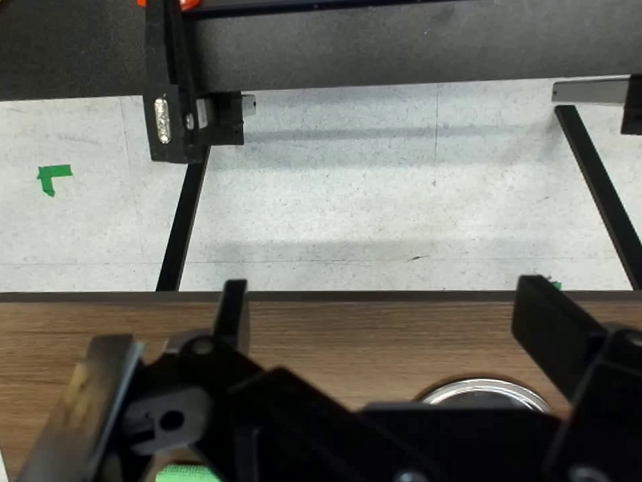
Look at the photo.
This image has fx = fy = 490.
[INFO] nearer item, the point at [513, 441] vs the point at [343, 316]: the point at [513, 441]
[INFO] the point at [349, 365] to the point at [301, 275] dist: 31.4 inches
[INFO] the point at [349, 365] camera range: 11.9 inches
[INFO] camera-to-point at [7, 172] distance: 41.2 inches
